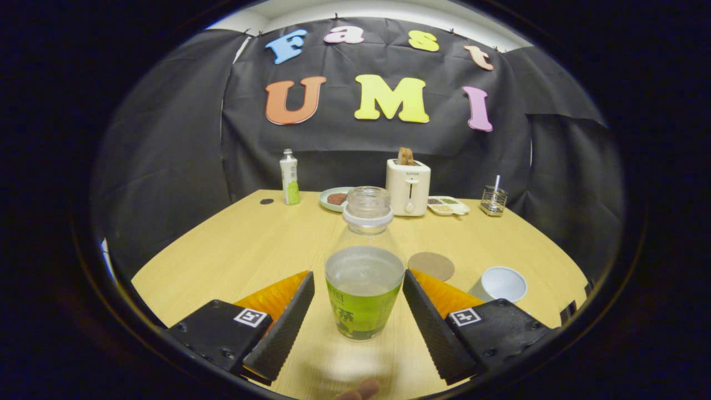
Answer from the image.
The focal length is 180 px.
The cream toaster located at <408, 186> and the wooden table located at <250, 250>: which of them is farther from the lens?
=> The cream toaster.
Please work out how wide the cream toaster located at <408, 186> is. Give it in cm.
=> 12.3 cm
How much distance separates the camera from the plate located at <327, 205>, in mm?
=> That's 546 mm.
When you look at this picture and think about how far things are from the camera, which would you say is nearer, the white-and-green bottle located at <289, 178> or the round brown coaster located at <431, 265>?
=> The round brown coaster, by the look of it.
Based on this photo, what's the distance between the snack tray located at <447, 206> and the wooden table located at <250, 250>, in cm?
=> I'd say 59.4 cm.
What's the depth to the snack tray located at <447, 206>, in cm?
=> 56.2 cm, roughly.
